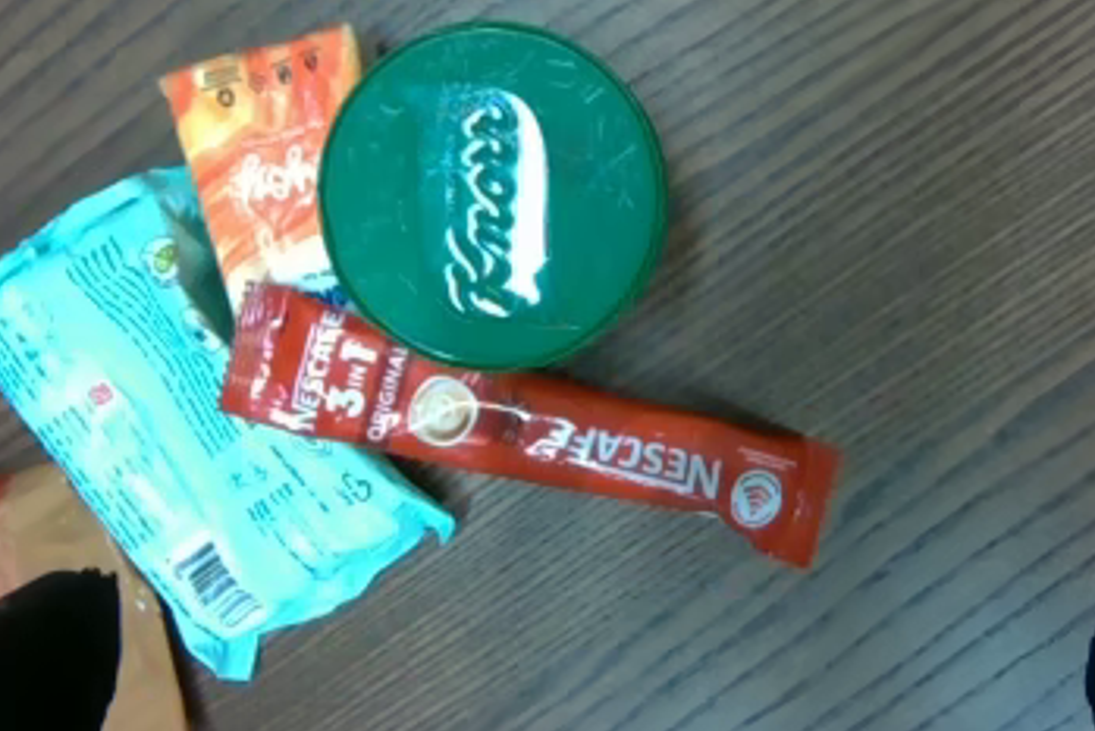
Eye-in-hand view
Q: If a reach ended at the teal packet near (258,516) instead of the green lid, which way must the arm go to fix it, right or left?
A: right
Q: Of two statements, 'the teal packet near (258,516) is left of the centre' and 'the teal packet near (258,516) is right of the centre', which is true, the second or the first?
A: the first
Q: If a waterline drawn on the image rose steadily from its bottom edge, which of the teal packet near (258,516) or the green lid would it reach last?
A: the green lid
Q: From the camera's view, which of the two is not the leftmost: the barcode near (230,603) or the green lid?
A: the green lid
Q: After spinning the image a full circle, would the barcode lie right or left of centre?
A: left
